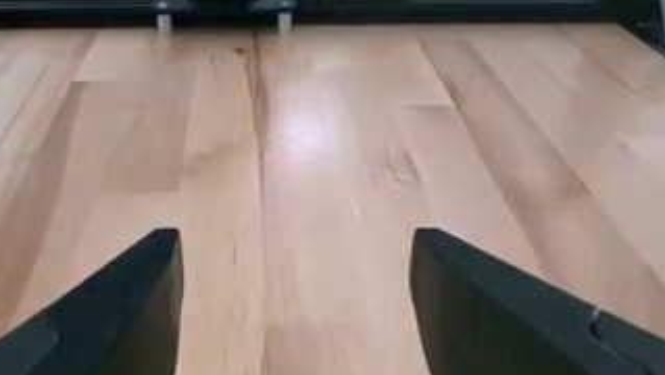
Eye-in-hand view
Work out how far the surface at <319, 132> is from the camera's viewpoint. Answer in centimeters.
~43.8 cm
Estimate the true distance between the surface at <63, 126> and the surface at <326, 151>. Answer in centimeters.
~17.4 cm
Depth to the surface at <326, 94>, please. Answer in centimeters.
~48.7 cm
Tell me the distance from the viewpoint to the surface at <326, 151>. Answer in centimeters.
~41.8 cm
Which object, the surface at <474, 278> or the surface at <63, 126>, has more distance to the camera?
The surface at <63, 126>
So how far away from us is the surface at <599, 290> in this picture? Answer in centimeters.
~32.8 cm
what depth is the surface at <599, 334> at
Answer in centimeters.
~7.4 cm
